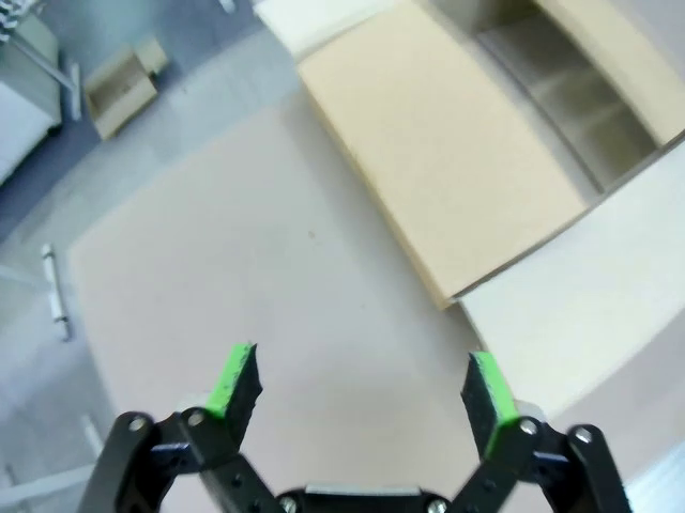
(1) Looking at this photo, would you say point (163, 390) is nearer to the camera than point (483, 82)?
Solution: No.
(2) Distance of point (218, 274) from the lens in centimetres?
Solution: 41.0 cm.
(3) Estimate the real-world distance between point (480, 102) and point (163, 390). I need it in centimetres.
Solution: 43.5 cm.
(4) From the camera's point of view, which is nearer: point (480, 102) or point (567, 56)?
Solution: Point (480, 102).
(5) What's the camera depth reading for point (641, 454) in centimetres?
Solution: 30.1 cm.
